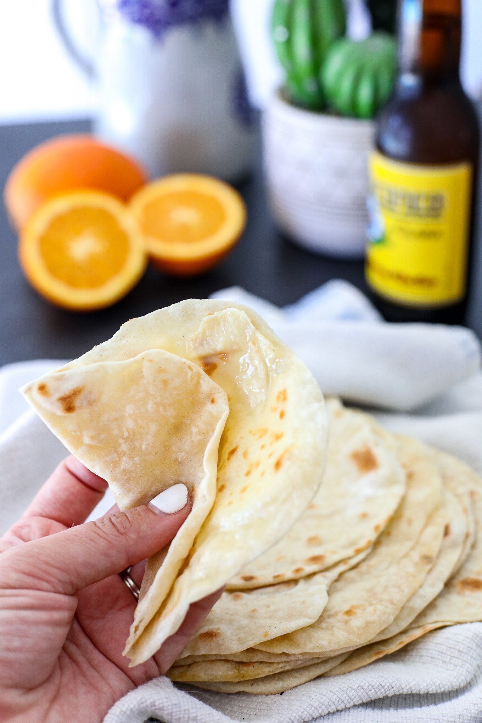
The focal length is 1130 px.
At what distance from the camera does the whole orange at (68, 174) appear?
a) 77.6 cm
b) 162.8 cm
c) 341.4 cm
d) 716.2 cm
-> a
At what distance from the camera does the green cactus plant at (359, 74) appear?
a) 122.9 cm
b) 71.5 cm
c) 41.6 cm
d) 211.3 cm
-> b
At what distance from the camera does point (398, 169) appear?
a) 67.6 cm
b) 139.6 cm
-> a
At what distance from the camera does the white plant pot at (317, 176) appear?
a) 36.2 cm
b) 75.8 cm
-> b
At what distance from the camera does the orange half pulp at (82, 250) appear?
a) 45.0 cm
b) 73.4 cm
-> b
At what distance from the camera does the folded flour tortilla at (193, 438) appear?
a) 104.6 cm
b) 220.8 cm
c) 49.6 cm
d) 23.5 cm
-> c
